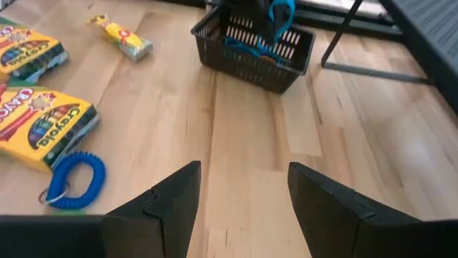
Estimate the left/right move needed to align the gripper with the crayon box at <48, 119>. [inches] 7in left
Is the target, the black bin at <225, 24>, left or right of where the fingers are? Left
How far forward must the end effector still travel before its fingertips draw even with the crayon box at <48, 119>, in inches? 4in
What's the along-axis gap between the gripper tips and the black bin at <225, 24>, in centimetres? 31cm
